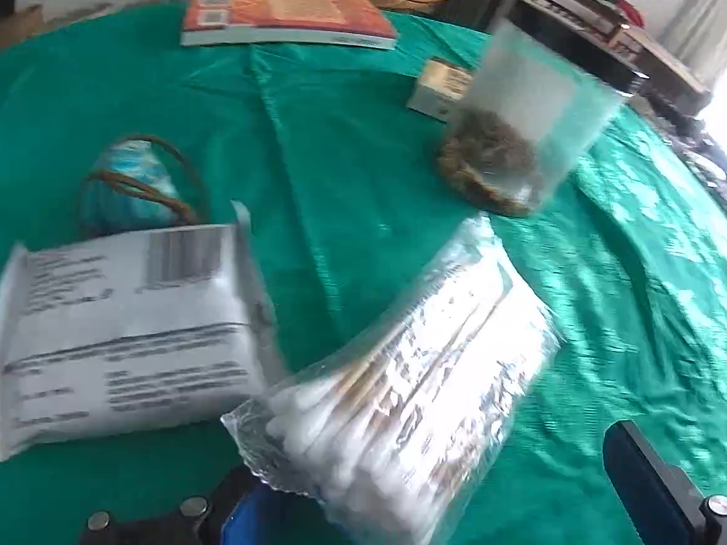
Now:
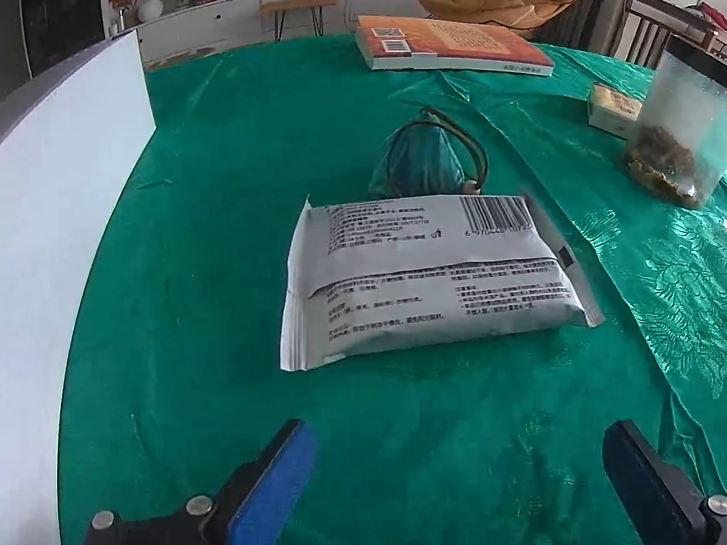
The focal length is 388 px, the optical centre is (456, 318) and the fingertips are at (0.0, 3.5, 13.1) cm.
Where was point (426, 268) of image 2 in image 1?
[85, 345]
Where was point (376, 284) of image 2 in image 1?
[41, 367]
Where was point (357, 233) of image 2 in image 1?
[40, 296]
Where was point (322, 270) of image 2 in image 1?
[13, 341]
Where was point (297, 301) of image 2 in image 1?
out of view
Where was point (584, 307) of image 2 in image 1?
[265, 392]
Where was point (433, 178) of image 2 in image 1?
[131, 209]
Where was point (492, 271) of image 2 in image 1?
[153, 347]
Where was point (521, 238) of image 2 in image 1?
[200, 294]
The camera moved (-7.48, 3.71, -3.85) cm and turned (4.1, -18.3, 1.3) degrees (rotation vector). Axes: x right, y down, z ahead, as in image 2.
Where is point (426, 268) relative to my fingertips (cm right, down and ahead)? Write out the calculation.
Same point in image 1: (85, 345)
Lens distortion: too large to triangulate
Depth by eye: about 15.0 cm
Right of the camera = (x - centre x) * depth / focal length = (426 - 456) * 15.0 / 388 = -1.2 cm
Down from the camera = (y - centre y) * depth / focal length = (268 - 318) * 15.0 / 388 = -1.9 cm
Offset = (right, down, depth) - fingertips = (-1.2, -1.9, 15.0) - (0.0, 3.5, 13.1) = (-1.2, -5.4, 1.9) cm
Between the fingers? no
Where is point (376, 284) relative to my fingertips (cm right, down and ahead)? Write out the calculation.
Same point in image 1: (41, 367)
Lens distortion: too large to triangulate
Depth by eye: about 14.2 cm
Right of the camera = (x - centre x) * depth / focal length = (376 - 456) * 14.2 / 388 = -2.9 cm
Down from the camera = (y - centre y) * depth / focal length = (284 - 318) * 14.2 / 388 = -1.2 cm
Offset = (right, down, depth) - fingertips = (-2.9, -1.2, 14.2) - (0.0, 3.5, 13.1) = (-2.9, -4.7, 1.1) cm
Between the fingers? no
